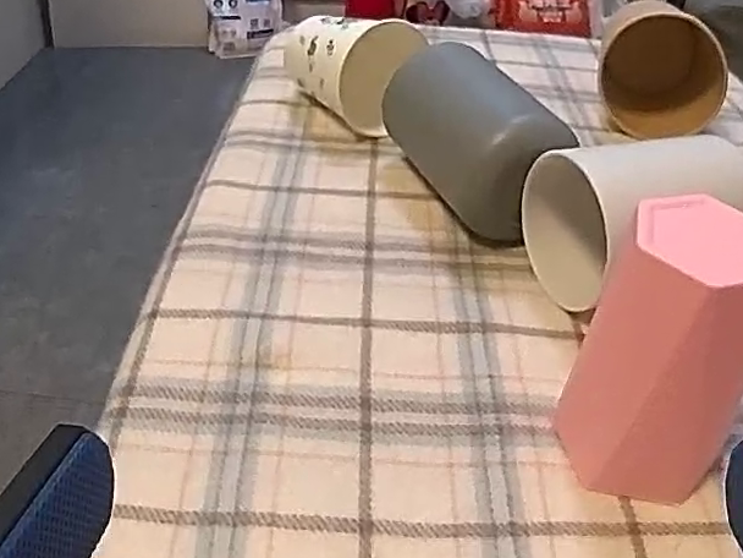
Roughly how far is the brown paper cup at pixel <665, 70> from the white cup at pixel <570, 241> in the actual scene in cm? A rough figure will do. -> 25 cm
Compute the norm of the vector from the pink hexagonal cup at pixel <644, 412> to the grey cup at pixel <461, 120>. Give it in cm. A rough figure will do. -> 18 cm
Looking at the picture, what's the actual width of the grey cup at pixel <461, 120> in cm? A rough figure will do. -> 7 cm
